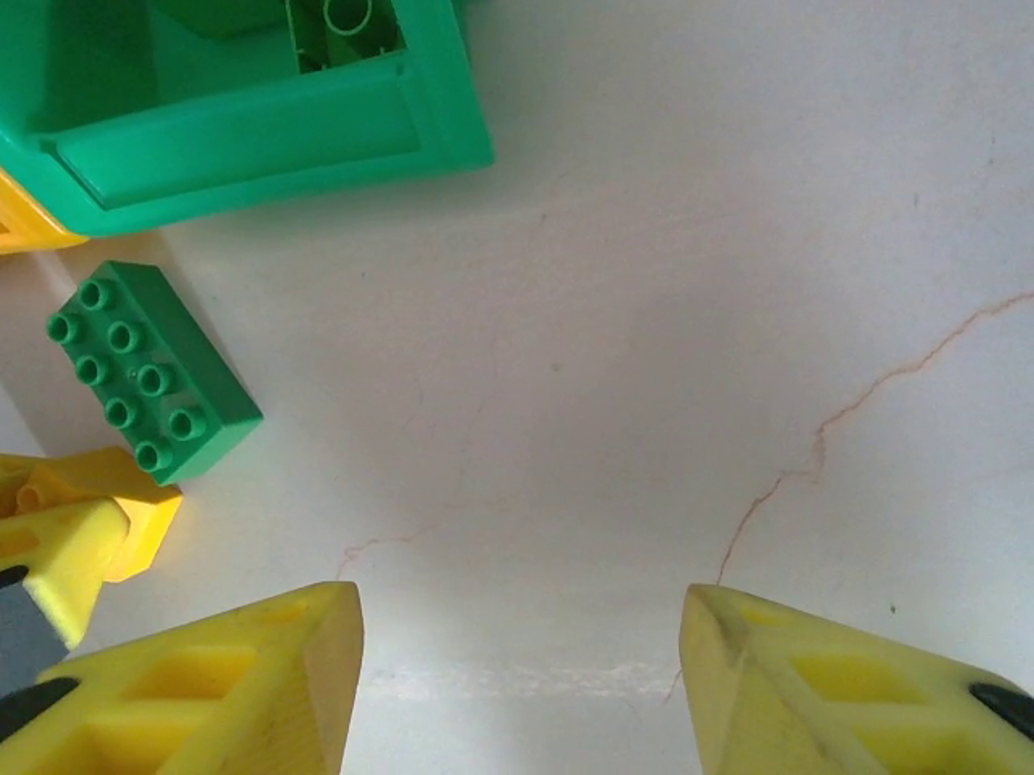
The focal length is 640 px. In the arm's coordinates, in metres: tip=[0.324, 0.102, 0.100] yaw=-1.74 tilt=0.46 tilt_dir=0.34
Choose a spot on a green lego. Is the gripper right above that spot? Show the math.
Green lego: pixel (134, 346)
Spot straight below the gripper: (593, 488)
Offset right in the image ≈ -0.131 m
Offset up in the image ≈ 0.038 m
Image right, in the arm's axes = (cos(yaw), sin(yaw)) = (cos(-1.74), sin(-1.74)) = (-0.168, -0.986)
Image up, in the arm's axes = (-sin(yaw), cos(yaw)) = (0.986, -0.168)
Move = offset right · image right + offset up · image up = -0.131 · (-0.168, -0.986) + 0.038 · (0.986, -0.168) = (0.059, 0.123) m
Target = tip + move = (0.324, 0.102) + (0.059, 0.123) = (0.383, 0.225) m
Length of the move = √(0.059² + 0.123²) = 0.136 m
Lined up (within 0.02 m)? 0.136 ≥ 0.02, so no
